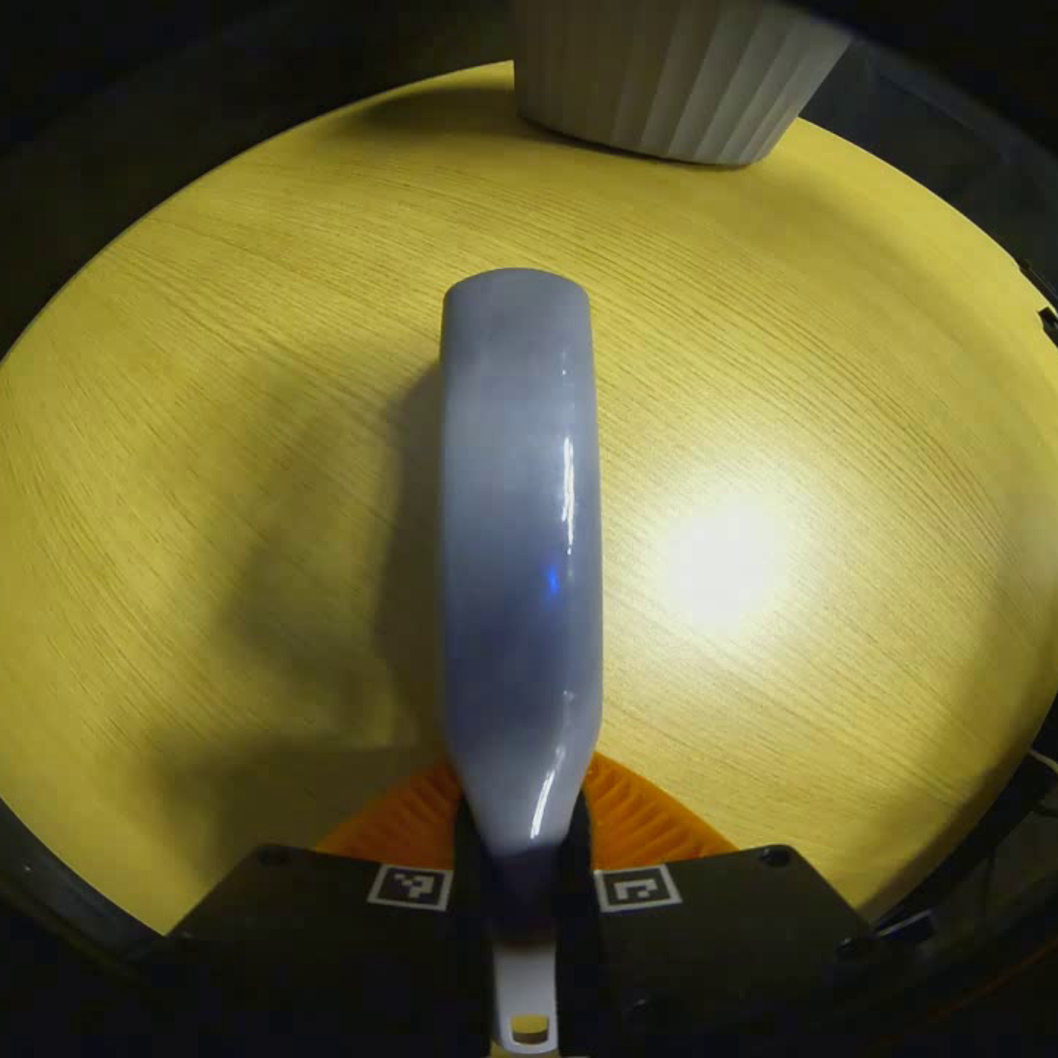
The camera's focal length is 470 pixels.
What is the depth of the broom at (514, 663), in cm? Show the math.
Actual size ≈ 3.2 cm
Opposite edges: (443, 663), (601, 663)
Size in pixels = 601 − 443 = 158 px
Depth = focal length × actual size ÷ size in pixels = 470 × 3.2 ÷ 158 = 9.5 cm
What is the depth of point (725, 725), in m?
0.12
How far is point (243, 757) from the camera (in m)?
0.11
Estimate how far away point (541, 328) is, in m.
0.09
